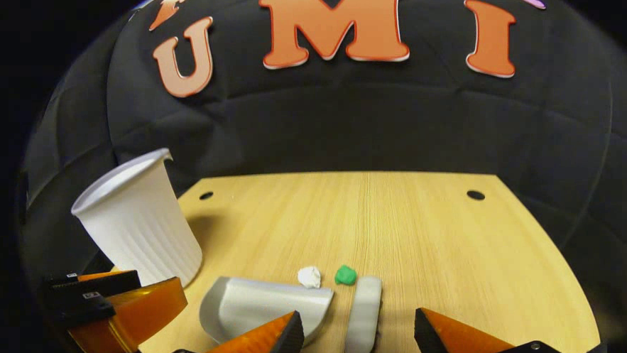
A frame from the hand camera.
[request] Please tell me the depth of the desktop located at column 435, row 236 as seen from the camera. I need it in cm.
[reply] 38.1
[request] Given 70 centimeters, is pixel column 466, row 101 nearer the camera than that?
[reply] Yes
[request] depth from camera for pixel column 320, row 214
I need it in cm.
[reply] 49.5
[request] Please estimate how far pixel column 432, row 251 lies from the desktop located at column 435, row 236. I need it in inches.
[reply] 1.8
